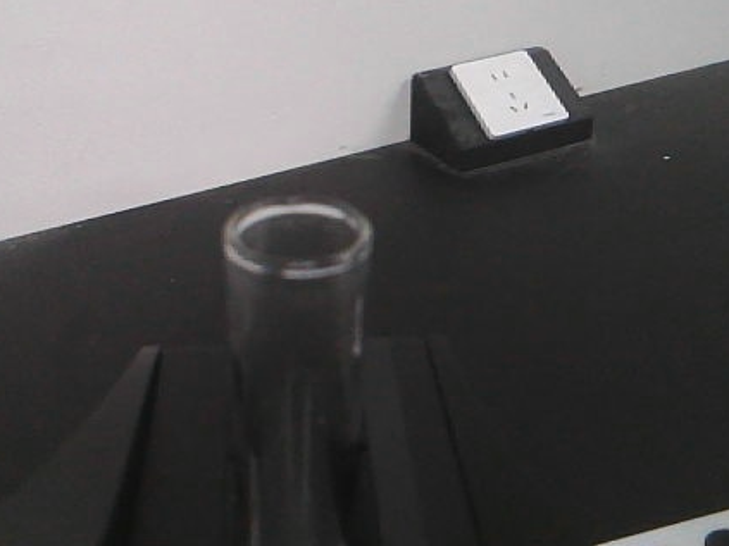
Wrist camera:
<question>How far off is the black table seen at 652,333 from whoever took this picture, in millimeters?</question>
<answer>572 mm.</answer>
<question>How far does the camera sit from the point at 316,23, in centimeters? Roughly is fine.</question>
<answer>72 cm.</answer>
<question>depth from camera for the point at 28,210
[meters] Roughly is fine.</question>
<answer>0.68 m.</answer>
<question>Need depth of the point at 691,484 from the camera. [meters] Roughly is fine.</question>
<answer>0.47 m.</answer>
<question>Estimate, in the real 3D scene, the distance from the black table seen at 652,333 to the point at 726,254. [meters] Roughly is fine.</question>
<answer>0.12 m.</answer>
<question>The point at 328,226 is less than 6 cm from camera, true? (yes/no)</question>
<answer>No.</answer>
